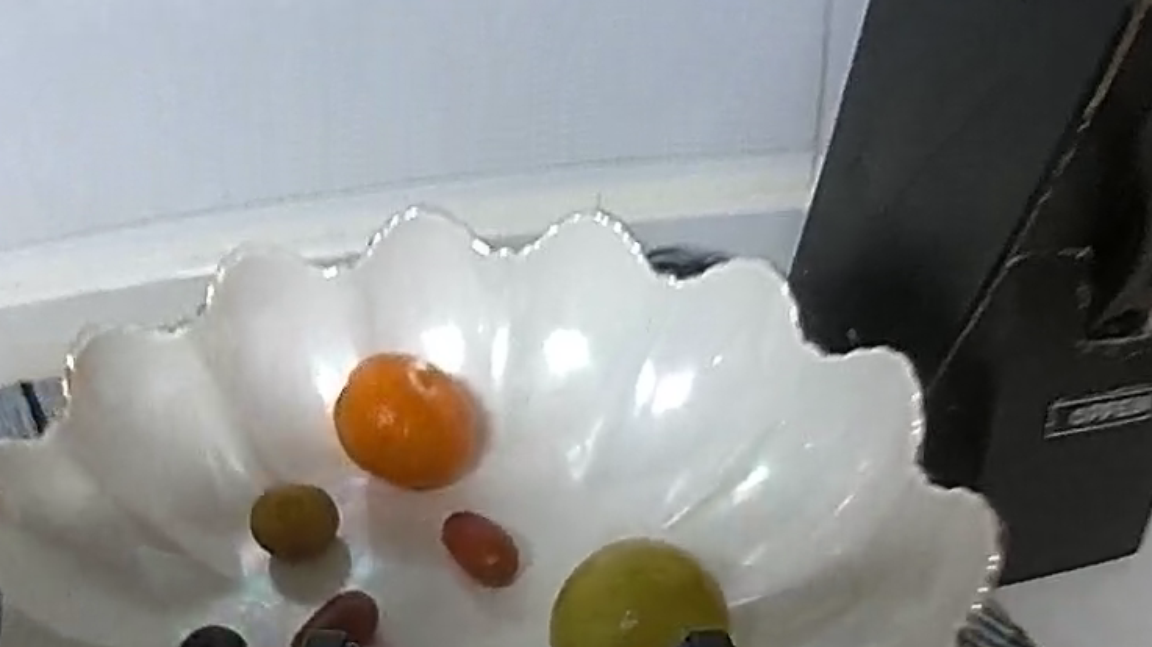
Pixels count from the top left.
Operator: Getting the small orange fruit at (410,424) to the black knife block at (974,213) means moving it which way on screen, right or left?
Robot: right
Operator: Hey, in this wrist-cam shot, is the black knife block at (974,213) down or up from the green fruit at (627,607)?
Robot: up
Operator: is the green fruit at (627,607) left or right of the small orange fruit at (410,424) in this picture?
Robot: right
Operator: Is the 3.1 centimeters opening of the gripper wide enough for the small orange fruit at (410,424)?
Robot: No.
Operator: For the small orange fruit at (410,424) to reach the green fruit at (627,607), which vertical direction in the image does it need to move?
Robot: down
